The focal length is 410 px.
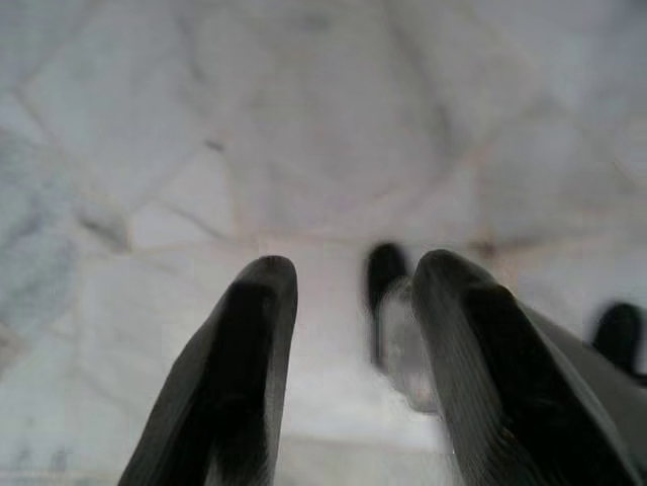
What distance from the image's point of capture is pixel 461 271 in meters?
0.085

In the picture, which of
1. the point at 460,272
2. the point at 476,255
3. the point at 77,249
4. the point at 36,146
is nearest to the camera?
the point at 460,272

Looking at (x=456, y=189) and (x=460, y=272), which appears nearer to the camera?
(x=460, y=272)

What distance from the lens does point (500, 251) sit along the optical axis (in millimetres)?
634

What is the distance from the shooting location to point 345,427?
2.183 ft

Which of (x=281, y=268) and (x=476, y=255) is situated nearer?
(x=281, y=268)

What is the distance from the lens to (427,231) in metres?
0.647

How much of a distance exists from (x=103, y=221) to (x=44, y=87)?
1.097 feet

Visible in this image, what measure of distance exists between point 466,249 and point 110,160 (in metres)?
0.635

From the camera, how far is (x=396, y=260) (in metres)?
0.647

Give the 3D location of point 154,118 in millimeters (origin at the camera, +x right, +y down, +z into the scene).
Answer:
(-310, -225, 757)

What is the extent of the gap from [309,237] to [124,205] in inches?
12.93

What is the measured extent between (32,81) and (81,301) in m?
0.463

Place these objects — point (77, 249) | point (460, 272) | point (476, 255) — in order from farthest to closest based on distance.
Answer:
point (77, 249) → point (476, 255) → point (460, 272)

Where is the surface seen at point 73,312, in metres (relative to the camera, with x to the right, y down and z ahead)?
(-0.429, 0.120, 0.709)

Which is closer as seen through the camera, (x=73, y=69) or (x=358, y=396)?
(x=358, y=396)

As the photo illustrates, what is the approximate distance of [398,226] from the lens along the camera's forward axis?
651mm

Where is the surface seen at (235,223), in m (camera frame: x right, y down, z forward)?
(-0.144, -0.031, 0.674)

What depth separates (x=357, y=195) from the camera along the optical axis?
2.155ft

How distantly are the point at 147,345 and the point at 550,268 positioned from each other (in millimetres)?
657

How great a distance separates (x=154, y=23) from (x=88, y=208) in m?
0.388

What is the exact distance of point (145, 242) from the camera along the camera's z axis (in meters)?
0.695

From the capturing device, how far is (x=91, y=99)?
2.622 ft
